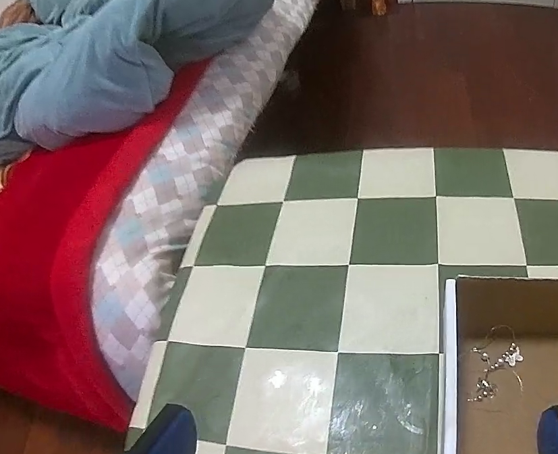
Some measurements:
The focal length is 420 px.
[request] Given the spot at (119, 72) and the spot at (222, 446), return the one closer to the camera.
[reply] The spot at (222, 446)
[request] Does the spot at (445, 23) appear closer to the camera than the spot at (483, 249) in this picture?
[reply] No
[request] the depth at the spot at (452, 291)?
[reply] 8.9 in
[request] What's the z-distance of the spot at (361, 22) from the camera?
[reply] 73.3 in
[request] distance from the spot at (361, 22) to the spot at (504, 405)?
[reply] 78.9 in
